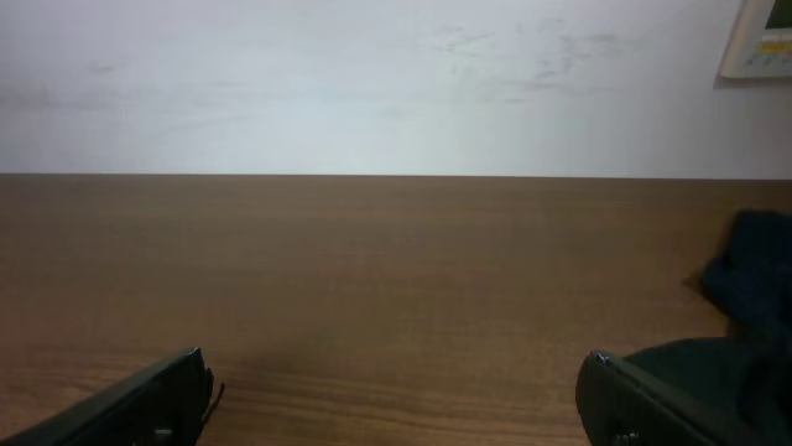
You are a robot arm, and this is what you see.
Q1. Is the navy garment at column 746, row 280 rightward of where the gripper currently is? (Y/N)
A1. Y

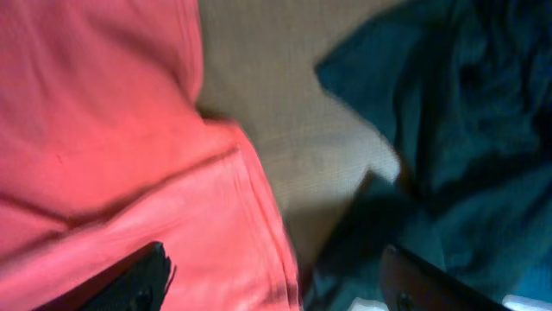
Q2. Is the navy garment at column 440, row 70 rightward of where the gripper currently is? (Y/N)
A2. Y

